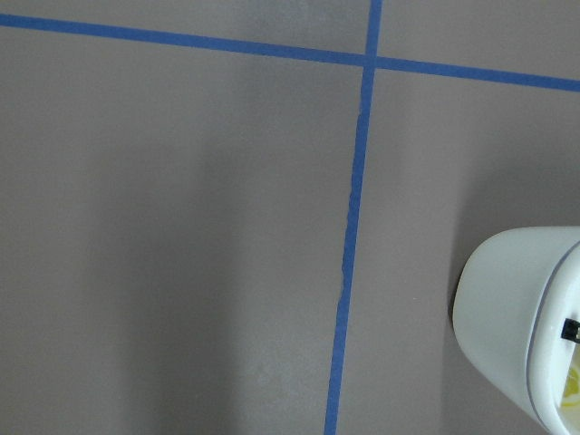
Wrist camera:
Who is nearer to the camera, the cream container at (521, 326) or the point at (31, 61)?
That's the cream container at (521, 326).

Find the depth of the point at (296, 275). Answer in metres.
0.357 metres.

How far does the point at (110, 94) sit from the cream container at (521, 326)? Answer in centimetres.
Approximately 35.0 centimetres.

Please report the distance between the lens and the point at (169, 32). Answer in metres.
0.353 metres.

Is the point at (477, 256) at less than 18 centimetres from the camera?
No.

